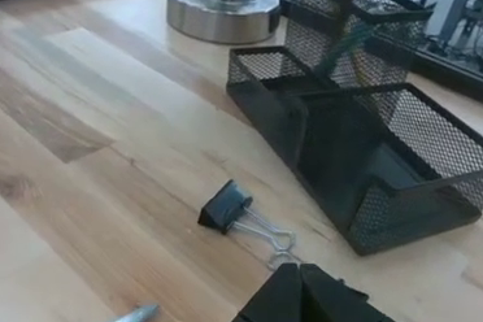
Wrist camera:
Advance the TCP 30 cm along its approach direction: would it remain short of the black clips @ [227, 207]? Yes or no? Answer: no
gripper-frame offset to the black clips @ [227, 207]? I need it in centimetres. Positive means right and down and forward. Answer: (-3.0, 3.4, 14.3)
